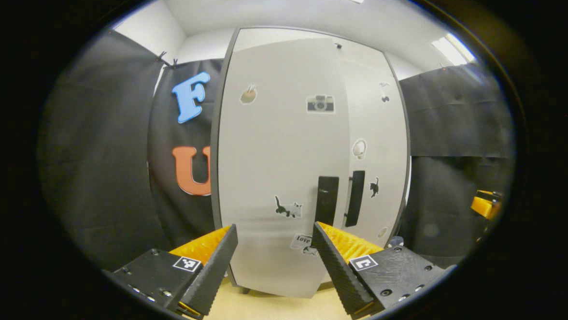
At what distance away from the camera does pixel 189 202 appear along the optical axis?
703 millimetres

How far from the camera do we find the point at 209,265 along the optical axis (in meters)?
0.07

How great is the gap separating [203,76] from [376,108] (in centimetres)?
93.5

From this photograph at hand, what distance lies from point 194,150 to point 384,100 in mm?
846

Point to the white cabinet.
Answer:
[278,151]

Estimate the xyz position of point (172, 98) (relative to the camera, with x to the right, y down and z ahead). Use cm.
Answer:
(-66.2, -41.5, 67.3)

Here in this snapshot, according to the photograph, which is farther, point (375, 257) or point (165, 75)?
point (165, 75)

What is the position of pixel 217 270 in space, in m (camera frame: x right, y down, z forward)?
(-0.043, 0.085, 0.071)

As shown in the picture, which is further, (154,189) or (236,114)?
(154,189)

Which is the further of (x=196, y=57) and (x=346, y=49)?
(x=196, y=57)

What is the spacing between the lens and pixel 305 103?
237 mm

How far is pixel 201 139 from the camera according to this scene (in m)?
0.72

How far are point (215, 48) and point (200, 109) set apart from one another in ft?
2.00

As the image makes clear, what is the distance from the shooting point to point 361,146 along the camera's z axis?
0.32 metres

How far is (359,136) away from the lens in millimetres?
315

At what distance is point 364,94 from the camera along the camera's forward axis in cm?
32.1

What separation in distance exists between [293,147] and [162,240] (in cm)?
100.1

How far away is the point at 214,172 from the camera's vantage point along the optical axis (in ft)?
0.95
